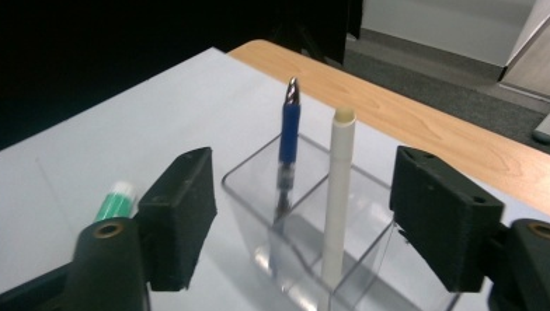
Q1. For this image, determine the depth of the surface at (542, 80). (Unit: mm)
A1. around 1377 mm

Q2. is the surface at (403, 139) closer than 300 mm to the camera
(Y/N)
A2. N

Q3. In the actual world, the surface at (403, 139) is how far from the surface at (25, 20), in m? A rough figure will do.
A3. around 0.84 m

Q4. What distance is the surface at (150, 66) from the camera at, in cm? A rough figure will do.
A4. around 99 cm

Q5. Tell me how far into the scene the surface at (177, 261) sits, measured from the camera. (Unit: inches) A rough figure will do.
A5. around 3 in

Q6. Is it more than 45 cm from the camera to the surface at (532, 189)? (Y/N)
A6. N

